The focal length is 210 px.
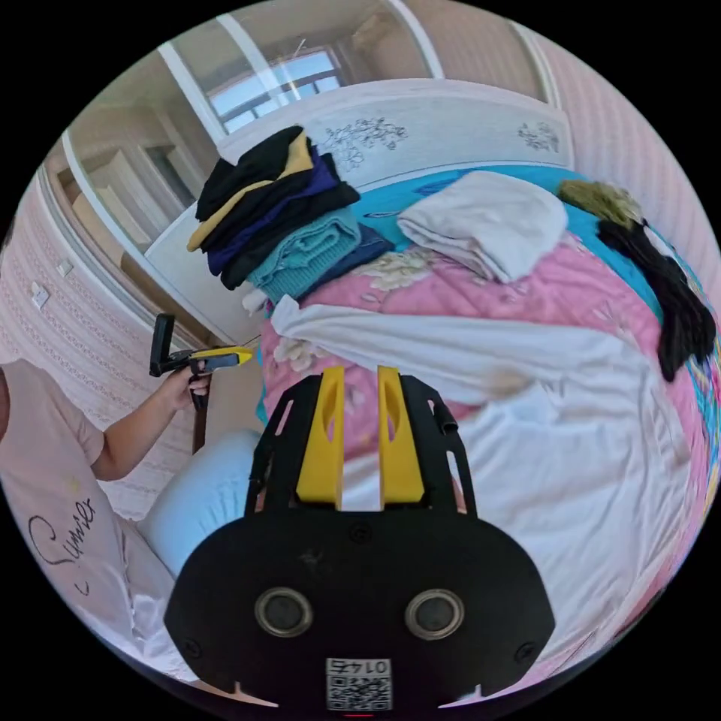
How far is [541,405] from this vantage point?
0.249 meters

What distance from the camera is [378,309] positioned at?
44.7 centimetres

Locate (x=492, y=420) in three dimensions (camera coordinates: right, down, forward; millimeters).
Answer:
(195, 75, 267)

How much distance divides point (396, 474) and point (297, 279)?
542mm

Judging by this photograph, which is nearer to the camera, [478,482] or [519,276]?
[478,482]

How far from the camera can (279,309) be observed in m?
0.495

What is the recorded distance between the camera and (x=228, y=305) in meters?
1.435

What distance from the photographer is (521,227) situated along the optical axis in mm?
315

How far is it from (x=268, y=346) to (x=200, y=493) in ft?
1.337

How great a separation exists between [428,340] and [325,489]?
13.84 inches

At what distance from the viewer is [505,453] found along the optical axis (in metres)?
0.241

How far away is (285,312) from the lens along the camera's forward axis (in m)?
0.498

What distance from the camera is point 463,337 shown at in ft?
1.147

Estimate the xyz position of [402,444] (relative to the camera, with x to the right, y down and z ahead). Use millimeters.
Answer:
(16, 28, 74)

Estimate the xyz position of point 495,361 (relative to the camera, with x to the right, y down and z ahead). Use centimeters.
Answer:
(22.6, -1.3, 30.7)

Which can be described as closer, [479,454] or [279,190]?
[479,454]

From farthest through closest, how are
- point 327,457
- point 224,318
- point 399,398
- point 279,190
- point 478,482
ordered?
point 224,318
point 279,190
point 478,482
point 399,398
point 327,457

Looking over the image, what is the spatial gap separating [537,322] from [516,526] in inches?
13.81

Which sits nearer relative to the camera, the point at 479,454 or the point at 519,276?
the point at 479,454

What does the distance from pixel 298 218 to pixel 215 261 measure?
270 mm

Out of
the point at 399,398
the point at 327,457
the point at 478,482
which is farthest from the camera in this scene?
the point at 478,482

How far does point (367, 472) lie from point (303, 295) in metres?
0.480

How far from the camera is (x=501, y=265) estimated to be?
1.114 feet
